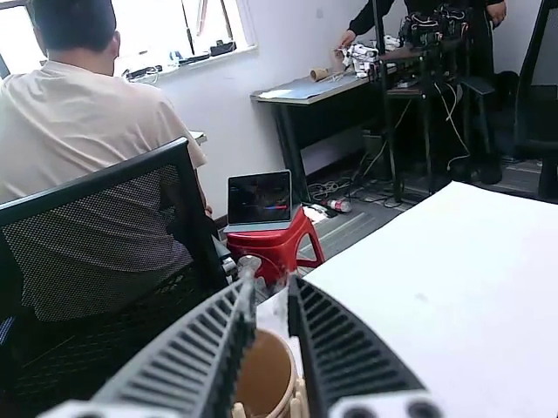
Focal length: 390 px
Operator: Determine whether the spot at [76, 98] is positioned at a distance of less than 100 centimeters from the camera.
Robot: yes
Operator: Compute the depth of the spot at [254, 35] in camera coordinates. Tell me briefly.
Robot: 248.4 centimeters, roughly.
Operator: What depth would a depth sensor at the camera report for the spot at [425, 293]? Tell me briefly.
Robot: 53.7 centimeters or so.
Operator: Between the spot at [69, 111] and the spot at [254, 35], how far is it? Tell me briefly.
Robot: Roughly 191.8 centimeters.
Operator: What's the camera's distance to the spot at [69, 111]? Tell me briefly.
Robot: The camera is 81.0 centimeters from the spot at [69, 111].
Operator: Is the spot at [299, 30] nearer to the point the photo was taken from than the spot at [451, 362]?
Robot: no
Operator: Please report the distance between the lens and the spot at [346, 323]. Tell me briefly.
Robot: 10.3 centimeters or so.
